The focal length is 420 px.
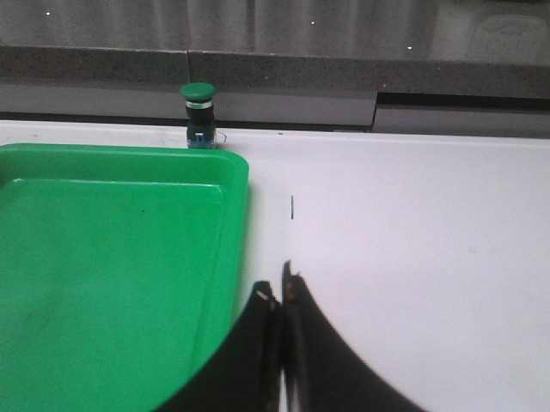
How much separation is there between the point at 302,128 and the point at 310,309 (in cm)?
46.5

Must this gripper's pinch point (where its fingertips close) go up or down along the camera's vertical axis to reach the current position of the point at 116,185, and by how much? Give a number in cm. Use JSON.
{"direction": "up", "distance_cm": 4.2}

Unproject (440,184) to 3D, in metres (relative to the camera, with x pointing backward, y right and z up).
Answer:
(-0.438, 0.173, 0.011)

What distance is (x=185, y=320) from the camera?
0.286 m

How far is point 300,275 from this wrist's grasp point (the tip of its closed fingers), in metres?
0.212

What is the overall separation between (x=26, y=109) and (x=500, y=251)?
0.555 metres

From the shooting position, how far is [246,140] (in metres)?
0.509

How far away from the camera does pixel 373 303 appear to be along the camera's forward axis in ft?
1.001

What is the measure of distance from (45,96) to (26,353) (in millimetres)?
364

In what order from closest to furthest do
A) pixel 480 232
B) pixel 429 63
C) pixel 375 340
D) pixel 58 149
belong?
1. pixel 375 340
2. pixel 480 232
3. pixel 58 149
4. pixel 429 63

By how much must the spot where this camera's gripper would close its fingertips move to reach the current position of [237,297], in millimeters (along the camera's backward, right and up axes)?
(-189, -28, -41)

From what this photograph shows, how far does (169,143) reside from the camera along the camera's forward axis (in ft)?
1.632

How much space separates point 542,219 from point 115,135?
1.515ft

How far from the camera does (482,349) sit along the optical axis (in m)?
0.276

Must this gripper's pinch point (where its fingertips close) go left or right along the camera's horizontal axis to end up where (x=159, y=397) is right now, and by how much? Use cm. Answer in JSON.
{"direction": "left", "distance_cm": 6.7}

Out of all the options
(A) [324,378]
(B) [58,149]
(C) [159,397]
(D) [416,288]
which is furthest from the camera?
(B) [58,149]

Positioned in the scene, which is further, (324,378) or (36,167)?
(36,167)

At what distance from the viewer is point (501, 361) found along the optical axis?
270mm

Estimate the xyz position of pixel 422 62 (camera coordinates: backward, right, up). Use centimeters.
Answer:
(-47.6, 16.8, 15.0)

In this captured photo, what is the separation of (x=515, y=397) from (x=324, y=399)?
247 millimetres

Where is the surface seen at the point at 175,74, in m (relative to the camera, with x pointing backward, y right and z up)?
(-0.493, -0.112, 0.141)

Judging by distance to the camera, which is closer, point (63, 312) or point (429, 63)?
point (63, 312)

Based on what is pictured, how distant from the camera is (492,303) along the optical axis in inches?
12.15

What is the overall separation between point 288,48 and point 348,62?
74 mm

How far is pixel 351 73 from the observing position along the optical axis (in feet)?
1.597

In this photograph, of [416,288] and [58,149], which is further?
[58,149]

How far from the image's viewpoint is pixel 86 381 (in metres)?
0.249
